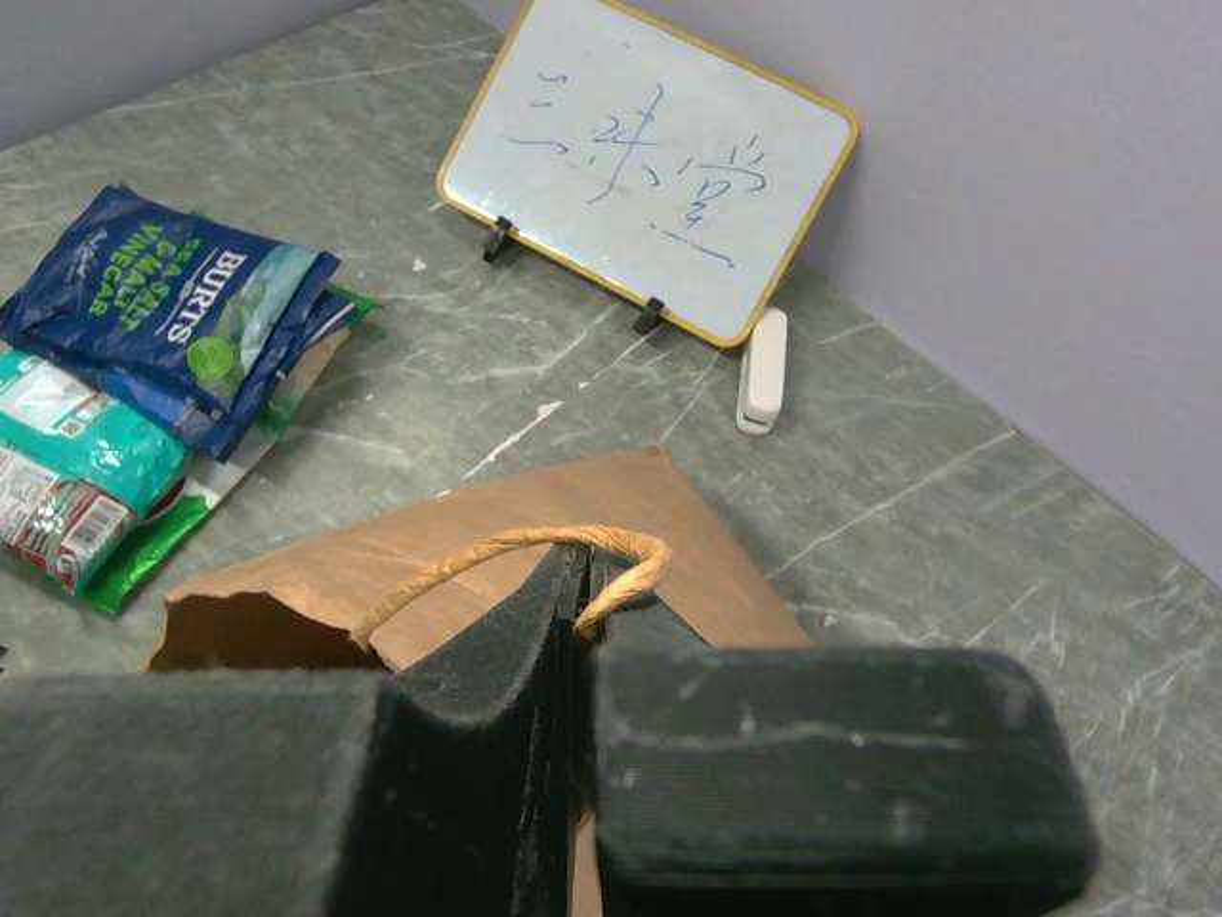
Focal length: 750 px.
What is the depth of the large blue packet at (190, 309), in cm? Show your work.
Physical span ≈ 19.7 cm
Endpoints: (42, 261), (302, 346)
Span in pixels = √((302 - 42)² + (346 - 261)²) = 274 px
Distance from the camera = focal length × physical span / span in pixels = 750 × 19.7 / 274 = 53.9 cm
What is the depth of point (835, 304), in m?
0.674
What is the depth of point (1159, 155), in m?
0.451
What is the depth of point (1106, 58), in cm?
44.2
